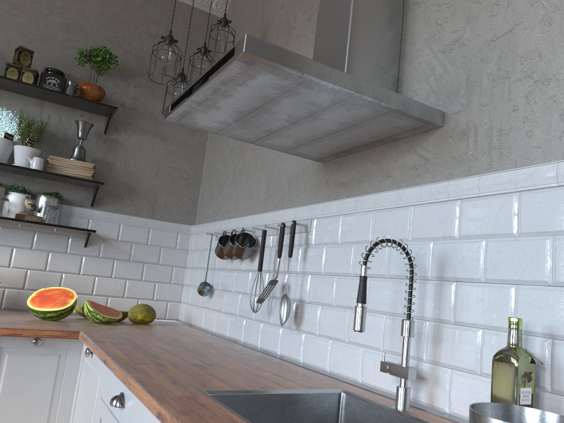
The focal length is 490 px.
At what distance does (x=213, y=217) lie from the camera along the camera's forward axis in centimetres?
323

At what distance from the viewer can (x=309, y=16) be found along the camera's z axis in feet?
8.35

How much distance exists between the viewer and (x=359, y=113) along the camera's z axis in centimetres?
154

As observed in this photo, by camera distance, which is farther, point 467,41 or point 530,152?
point 467,41

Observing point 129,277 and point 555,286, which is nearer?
point 555,286

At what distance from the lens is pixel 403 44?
1.83 metres

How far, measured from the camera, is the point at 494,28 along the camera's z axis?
1472 millimetres

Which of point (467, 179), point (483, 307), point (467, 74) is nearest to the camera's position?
point (483, 307)

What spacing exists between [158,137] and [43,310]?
143 centimetres

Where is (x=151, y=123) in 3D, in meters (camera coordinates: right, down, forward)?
(-1.06, -0.62, 3.40)

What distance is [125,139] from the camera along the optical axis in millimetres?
3302

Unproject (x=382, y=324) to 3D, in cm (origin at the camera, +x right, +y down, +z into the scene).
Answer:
(26, 37, 160)

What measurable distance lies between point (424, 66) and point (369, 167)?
416 mm

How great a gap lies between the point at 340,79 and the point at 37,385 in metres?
1.91

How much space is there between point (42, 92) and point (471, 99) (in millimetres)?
2530

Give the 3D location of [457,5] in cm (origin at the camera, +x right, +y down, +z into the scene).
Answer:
(52, -68, 162)

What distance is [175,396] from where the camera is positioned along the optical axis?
3.95 feet

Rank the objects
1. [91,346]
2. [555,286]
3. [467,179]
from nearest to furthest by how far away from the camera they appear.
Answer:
[555,286] → [467,179] → [91,346]

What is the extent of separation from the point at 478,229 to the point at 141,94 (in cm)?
274

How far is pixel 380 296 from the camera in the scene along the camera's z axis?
1.63 metres

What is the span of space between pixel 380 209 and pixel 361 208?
0.11m

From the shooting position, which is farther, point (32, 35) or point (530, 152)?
point (32, 35)

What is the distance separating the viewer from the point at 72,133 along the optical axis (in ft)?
10.3
